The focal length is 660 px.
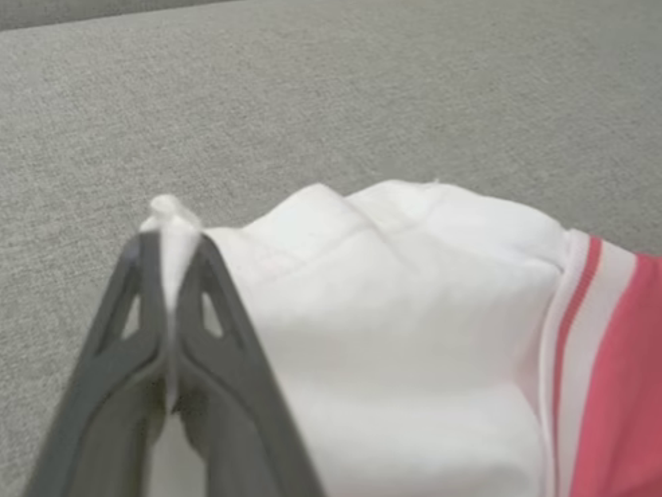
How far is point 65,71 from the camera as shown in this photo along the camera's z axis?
243 millimetres

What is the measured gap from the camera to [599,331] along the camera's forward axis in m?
0.18

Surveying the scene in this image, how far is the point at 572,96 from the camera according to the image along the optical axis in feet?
0.99

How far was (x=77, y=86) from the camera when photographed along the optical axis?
0.774ft

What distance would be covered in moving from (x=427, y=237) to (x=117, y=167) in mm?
102

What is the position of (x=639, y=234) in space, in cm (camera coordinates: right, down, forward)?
(10.2, -0.6, 25.1)

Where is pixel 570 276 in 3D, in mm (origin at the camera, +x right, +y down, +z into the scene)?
(57, 6, 179)

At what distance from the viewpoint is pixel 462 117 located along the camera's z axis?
0.27m

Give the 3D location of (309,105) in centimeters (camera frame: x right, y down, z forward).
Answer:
(-0.8, -5.5, 25.5)

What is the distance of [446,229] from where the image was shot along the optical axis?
0.17 meters

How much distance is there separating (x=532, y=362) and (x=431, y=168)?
0.10m

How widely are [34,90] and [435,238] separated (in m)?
0.16

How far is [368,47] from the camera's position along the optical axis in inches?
11.76

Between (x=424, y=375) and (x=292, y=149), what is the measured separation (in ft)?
0.36

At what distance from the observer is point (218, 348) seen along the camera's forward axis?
0.08m

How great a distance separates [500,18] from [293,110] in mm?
152

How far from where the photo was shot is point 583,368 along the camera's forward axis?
17.5 centimetres

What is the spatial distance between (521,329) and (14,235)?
0.14 metres
